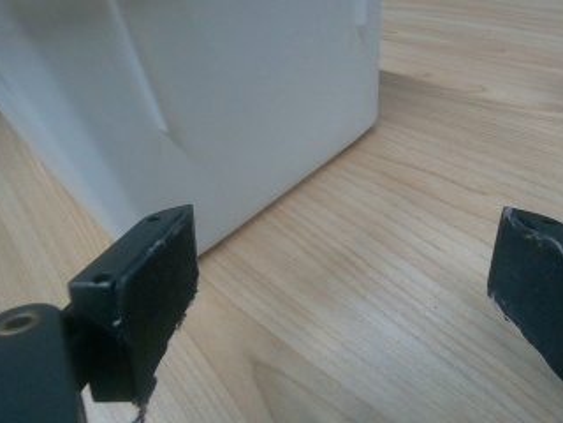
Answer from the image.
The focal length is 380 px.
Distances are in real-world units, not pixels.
**How far is the spot at <461, 155> from the spot at <197, 314>?**
154 mm.

**How far is the spot at <449, 203> from the spot at <535, 29>?**
230 mm.

**How far is the spot at <493, 222> from the spot at <81, 300>?**
160 mm.

